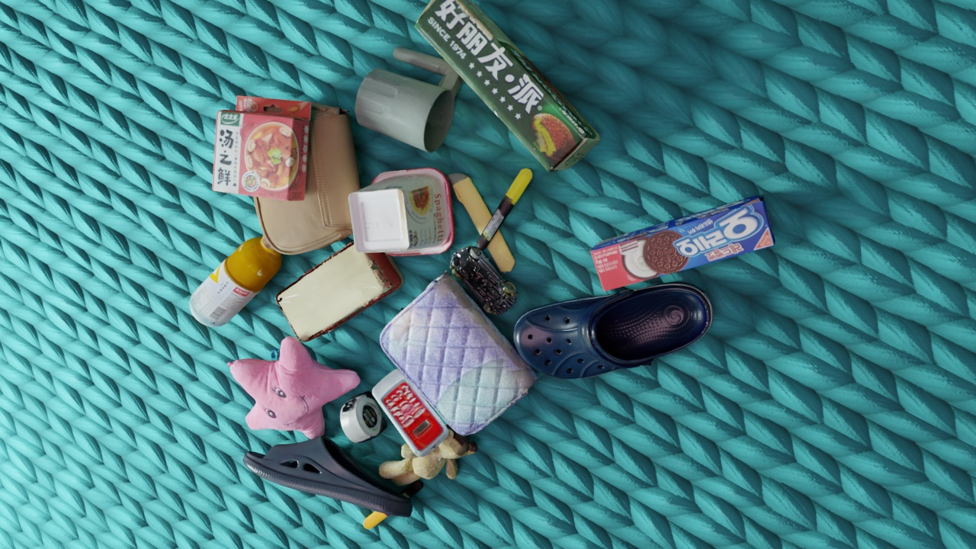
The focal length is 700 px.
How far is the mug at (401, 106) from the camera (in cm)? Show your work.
Edge pixels: (361, 83), (452, 119)
Real span ≈ 12.7 cm
Span in the image = √((452 - 361)² + (119 - 83)²) = 98 px
Depth = focal length · real span / span in the image = 700 · 12.7 / 98 = 90.7 cm
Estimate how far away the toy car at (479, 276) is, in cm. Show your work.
Edge pixels: (457, 250), (509, 310)
Real span ≈ 10.5 cm
Span in the image = √((509 - 457)² + (310 - 250)²) = 79 px
Depth = focal length · real span / span in the image = 700 · 10.5 / 79 = 93.0 cm
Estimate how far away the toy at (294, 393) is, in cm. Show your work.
Edge pixels: (233, 377), (359, 377)
Real span ≈ 18.5 cm
Span in the image = 359 - 233 = 126 px
Depth = focal length · real span / span in the image = 700 · 18.5 / 126 = 102.8 cm
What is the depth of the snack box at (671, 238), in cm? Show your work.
Edge pixels: (594, 266), (768, 218)
Real span ≈ 21.6 cm
Span in the image = √((768 - 594)² + (266 - 218)²) = 180 px
Depth = focal length · real span / span in the image = 700 · 21.6 / 180 = 84.0 cm
